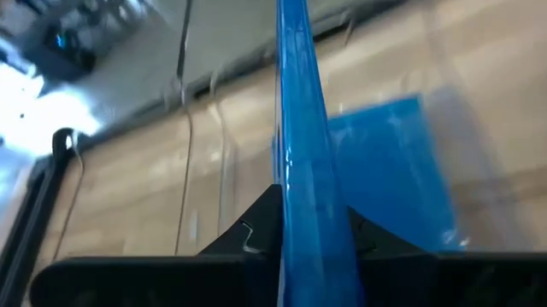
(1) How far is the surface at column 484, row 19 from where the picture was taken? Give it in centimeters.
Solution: 26 cm
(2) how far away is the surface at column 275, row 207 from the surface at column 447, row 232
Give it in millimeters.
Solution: 163 mm
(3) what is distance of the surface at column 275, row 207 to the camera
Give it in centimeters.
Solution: 8 cm
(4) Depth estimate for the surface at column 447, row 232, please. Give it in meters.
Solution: 0.19 m
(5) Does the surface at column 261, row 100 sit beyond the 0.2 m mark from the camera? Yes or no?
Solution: yes
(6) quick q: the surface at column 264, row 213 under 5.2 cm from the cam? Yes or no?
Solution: no
